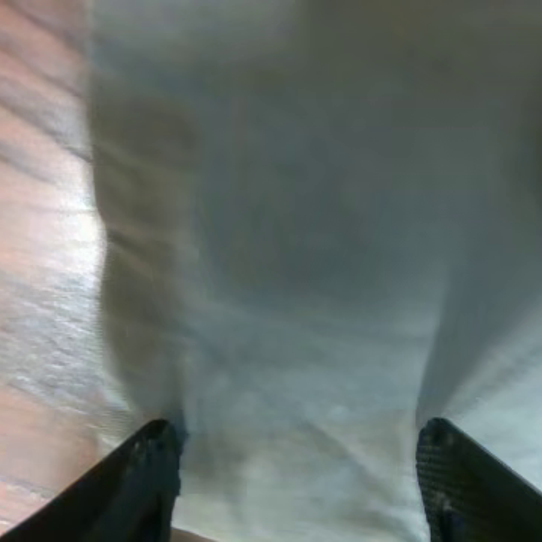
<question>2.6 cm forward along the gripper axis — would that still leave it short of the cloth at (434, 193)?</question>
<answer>No</answer>
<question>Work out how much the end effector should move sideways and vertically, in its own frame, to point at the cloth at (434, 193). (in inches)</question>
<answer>Shift 1.0 in to the right and 1.8 in up.</answer>
